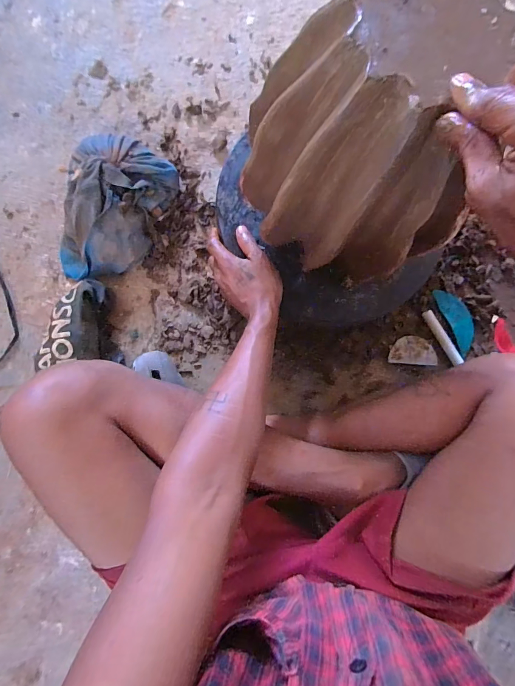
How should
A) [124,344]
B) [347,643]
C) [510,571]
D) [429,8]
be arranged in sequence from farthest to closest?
[124,344], [510,571], [347,643], [429,8]

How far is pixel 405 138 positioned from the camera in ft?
0.85

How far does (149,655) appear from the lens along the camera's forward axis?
22.2cm

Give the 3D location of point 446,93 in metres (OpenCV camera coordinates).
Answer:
(0.128, -0.170, 0.247)

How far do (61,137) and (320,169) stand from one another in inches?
20.92

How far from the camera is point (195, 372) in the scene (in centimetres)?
59.6

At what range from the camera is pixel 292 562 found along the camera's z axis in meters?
0.43

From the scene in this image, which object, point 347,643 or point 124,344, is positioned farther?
point 124,344

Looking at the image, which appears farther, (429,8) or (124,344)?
(124,344)

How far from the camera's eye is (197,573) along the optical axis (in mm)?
263

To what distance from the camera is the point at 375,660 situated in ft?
0.87

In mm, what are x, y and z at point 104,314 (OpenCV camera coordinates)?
(-235, -44, 564)

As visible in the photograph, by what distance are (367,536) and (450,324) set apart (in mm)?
369

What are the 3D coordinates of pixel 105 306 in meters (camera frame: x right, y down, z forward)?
(-0.235, -0.057, 0.571)

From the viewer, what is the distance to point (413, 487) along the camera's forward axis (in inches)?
19.06

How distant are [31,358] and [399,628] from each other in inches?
23.55

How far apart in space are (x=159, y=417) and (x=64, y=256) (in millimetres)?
364

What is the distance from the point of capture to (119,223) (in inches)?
21.75

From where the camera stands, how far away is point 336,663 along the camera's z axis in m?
0.27

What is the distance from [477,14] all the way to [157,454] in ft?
1.49

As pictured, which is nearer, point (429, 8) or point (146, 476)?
point (429, 8)

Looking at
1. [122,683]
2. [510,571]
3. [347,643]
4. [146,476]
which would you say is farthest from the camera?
[510,571]

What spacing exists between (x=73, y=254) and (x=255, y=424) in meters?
0.42
